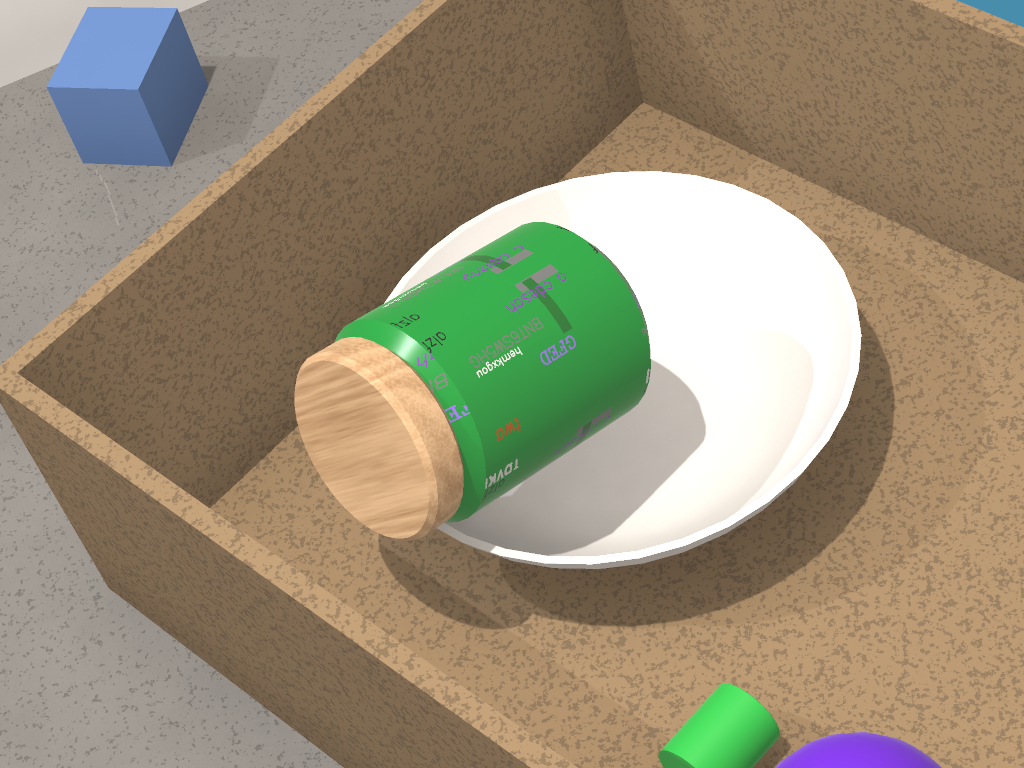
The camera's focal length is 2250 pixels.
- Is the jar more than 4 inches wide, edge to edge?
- no
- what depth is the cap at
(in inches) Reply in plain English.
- Depth: 27.3 inches.
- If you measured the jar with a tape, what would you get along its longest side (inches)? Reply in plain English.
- It's 4.7 inches long.
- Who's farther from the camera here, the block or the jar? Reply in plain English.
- The block is the farther one.
